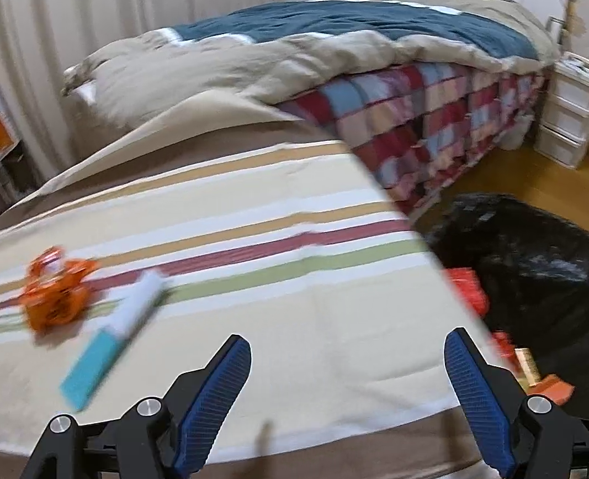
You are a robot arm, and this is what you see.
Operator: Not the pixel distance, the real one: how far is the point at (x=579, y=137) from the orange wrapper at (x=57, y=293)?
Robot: 190.3 cm.
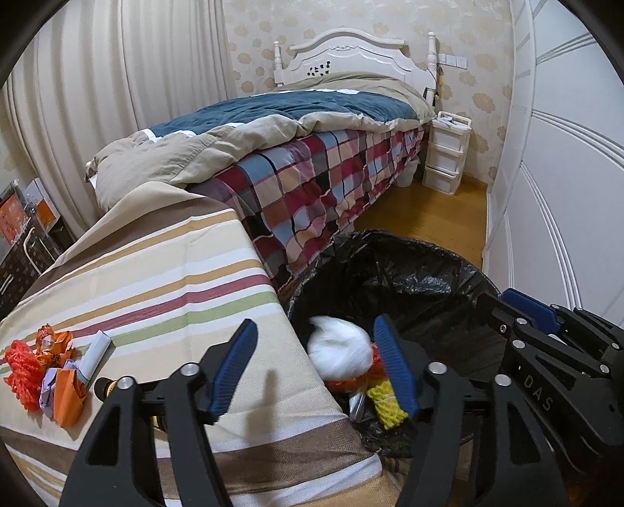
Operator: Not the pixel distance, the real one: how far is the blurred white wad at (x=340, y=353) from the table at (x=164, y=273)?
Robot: 18.8 cm.
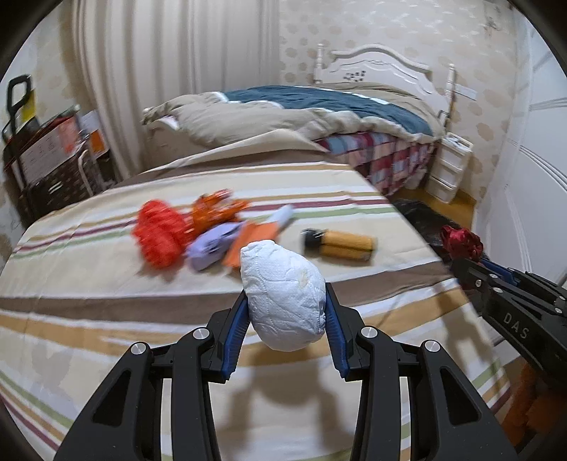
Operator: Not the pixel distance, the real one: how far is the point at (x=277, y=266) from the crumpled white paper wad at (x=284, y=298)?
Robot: 1.6 cm.
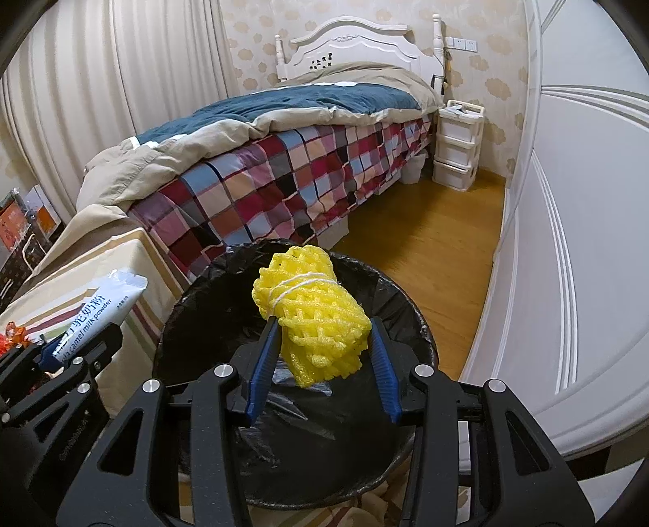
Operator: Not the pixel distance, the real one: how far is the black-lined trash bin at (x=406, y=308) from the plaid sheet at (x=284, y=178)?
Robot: 49.7 cm.
